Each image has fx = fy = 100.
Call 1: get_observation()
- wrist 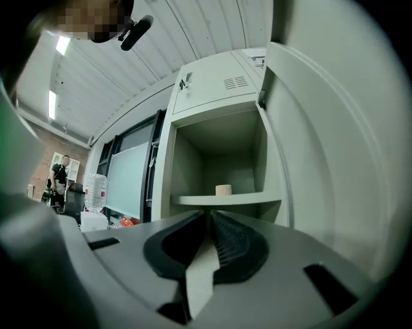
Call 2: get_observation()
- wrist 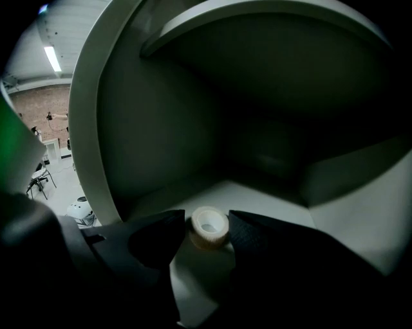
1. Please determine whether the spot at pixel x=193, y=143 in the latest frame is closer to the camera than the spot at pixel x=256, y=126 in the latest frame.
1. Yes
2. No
1
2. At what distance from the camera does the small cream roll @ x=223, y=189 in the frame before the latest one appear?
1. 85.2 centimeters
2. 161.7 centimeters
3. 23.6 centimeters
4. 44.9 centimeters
3
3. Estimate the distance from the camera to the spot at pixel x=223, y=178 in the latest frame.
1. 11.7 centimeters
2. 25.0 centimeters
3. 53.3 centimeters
2
